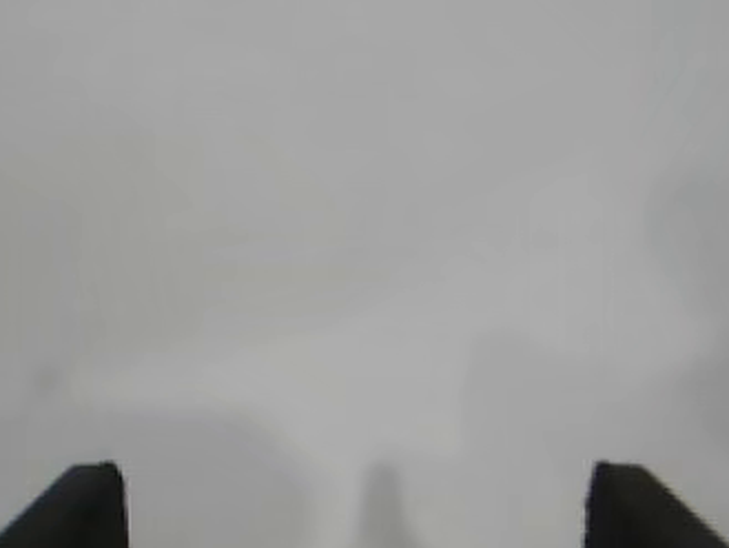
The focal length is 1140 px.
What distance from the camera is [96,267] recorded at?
28.1 cm

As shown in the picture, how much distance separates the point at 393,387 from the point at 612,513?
166 mm

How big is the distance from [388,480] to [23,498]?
85 millimetres

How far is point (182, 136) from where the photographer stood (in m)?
0.292

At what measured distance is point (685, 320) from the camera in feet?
0.936

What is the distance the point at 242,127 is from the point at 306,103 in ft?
0.059

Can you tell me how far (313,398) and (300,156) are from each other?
0.205ft

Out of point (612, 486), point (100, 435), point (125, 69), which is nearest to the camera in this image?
point (612, 486)

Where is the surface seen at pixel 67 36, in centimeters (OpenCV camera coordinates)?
(-7.7, -6.2, 29.9)

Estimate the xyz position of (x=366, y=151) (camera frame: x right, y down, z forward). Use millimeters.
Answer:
(1, -31, 293)

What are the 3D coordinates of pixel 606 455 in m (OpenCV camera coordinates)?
(0.058, 0.044, 0.275)

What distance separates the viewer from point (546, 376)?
0.917 ft

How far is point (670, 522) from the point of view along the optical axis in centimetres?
10.5

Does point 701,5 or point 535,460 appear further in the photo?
point 701,5

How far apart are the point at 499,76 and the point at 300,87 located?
0.052 m

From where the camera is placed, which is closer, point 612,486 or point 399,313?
point 612,486

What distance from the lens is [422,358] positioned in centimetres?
27.9

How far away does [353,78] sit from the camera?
0.981ft

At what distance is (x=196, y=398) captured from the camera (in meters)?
0.273

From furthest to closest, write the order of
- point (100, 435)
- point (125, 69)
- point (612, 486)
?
1. point (125, 69)
2. point (100, 435)
3. point (612, 486)

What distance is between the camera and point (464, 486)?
0.271 m

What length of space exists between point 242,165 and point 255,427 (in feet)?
0.219

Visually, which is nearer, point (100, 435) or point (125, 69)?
point (100, 435)
